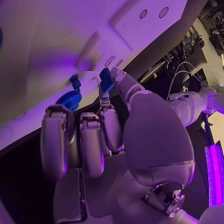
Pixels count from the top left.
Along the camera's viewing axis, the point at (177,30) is 7.6 in out.
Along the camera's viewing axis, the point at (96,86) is 9.0 in out.
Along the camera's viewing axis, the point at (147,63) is 15.1 in out.
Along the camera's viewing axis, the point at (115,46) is 4.6 in out.
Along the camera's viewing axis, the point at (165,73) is 79.0 in out.
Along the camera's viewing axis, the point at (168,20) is 4.3 in out.
